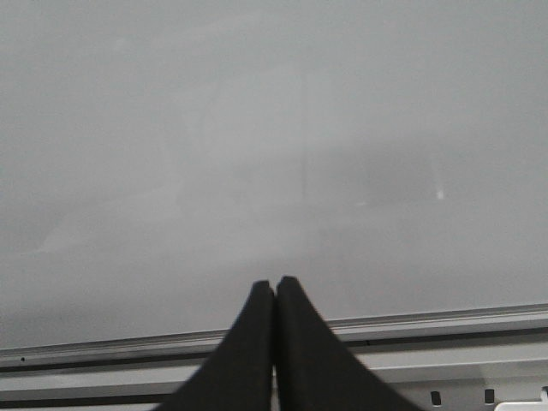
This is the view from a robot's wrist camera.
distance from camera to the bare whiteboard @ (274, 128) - 217 millimeters.
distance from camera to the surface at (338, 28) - 193 millimeters.
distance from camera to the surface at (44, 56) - 206 millimeters.
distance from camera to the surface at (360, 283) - 273 millimeters.
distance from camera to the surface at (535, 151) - 214 millimeters.
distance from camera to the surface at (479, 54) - 192 millimeters.
